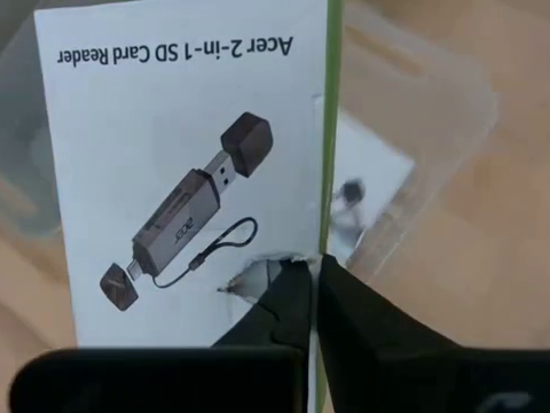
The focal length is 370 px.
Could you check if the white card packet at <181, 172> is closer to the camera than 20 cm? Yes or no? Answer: Yes
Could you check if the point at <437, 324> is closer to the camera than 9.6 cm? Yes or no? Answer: No
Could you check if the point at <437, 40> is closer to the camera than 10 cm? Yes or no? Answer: No
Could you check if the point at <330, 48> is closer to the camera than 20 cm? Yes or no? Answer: Yes
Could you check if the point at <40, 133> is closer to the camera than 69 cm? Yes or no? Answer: Yes
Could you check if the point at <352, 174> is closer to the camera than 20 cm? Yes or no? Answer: No
